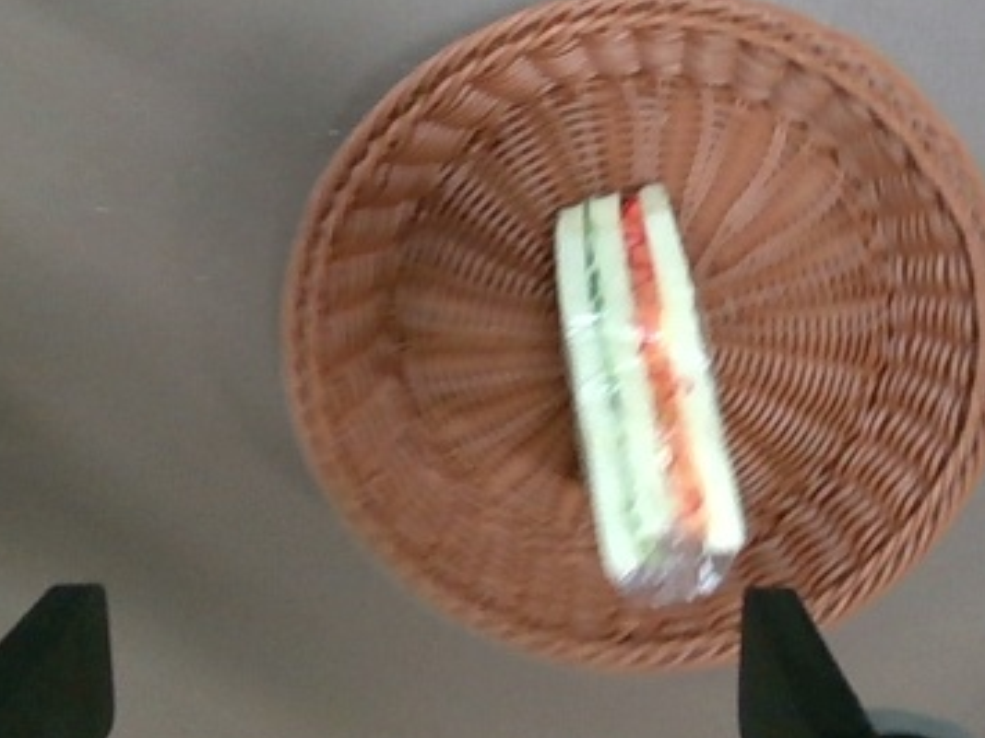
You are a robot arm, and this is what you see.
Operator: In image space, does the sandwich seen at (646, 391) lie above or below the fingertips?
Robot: above
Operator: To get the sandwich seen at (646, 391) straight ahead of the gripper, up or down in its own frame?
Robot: down
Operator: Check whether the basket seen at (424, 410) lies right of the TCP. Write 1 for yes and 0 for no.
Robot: 0
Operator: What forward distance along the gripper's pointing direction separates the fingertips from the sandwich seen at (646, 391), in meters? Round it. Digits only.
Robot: 0.23
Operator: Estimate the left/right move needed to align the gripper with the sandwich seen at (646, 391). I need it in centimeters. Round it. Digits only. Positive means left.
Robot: -6
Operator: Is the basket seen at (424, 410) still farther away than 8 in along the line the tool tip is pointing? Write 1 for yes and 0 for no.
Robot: 1
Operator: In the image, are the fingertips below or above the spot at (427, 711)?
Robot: above
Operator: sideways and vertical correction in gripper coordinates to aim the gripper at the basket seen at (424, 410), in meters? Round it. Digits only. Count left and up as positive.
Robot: [0.03, -0.07]
